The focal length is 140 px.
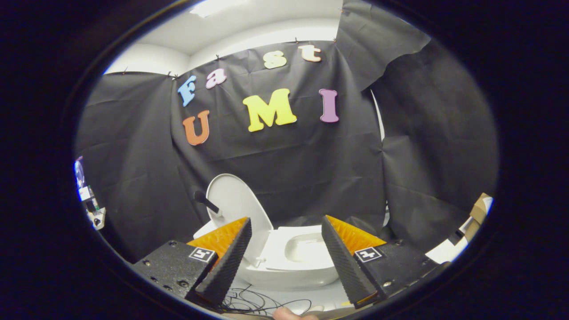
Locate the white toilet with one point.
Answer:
[293, 275]

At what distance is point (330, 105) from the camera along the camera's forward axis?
38.90 inches

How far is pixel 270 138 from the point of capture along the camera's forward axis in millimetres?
1121

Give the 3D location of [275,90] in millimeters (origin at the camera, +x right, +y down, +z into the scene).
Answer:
(-107, -666, 1017)

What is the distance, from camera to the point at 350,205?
1194 mm

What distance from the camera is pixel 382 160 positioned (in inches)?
35.58

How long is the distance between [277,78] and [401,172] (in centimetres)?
123.8

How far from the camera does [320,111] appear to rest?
3.421ft

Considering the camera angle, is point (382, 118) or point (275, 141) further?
point (275, 141)

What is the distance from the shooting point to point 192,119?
1.130m

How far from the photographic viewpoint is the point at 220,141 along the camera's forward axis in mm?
1182

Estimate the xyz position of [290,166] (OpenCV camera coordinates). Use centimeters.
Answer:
(1.2, 3.5, 119.2)

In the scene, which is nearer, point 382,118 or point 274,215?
point 382,118

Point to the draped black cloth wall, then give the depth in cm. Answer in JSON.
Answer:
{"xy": [289, 156], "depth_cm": 116.8}

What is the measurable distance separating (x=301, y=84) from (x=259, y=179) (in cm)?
99.2

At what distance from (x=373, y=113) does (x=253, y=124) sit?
952 millimetres

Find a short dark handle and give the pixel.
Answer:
(206, 202)

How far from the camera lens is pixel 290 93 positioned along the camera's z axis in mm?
1007

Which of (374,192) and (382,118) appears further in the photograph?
(374,192)

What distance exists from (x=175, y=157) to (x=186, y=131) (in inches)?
12.94
